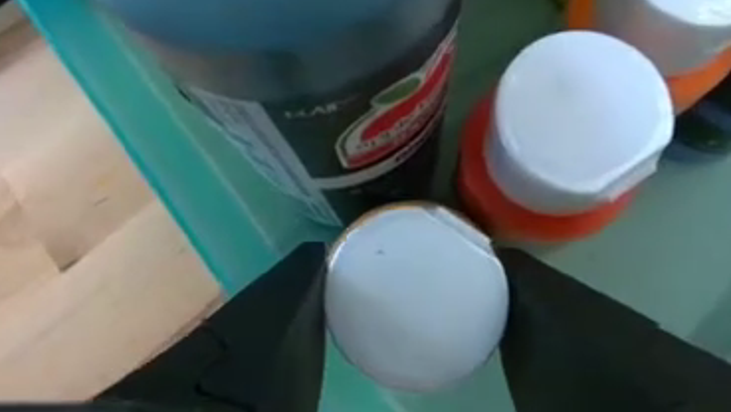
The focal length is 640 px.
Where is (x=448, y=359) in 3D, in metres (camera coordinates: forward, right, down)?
(0.094, 0.012, 0.022)

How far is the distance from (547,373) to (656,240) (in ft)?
0.404

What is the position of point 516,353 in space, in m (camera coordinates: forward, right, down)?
(0.096, 0.022, 0.021)

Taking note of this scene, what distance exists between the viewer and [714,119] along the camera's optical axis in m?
0.157

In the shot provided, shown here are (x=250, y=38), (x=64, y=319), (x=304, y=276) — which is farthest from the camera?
(x=64, y=319)

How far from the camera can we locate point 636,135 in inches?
3.76

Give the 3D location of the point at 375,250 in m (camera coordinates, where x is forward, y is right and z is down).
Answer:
(0.096, 0.001, 0.006)

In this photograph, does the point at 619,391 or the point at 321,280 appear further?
the point at 321,280

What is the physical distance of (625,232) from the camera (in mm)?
192

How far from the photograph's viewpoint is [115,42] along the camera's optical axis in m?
0.209

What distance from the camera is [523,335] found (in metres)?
0.092

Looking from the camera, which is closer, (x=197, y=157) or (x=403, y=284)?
(x=403, y=284)

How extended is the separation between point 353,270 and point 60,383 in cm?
14.3

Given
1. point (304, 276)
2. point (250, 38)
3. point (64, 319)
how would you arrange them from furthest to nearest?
point (64, 319) → point (304, 276) → point (250, 38)

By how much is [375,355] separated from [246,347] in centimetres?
2.8

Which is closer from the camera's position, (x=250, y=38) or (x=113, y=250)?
(x=250, y=38)

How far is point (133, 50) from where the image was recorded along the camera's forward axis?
0.212 meters

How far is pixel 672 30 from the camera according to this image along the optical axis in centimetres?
10.1

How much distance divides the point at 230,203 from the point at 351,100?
0.123m

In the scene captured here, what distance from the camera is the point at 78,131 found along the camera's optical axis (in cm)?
21.1

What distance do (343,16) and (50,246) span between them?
0.173 m

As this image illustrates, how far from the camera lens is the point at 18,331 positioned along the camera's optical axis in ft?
0.656

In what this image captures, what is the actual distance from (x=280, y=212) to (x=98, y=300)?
0.063 m
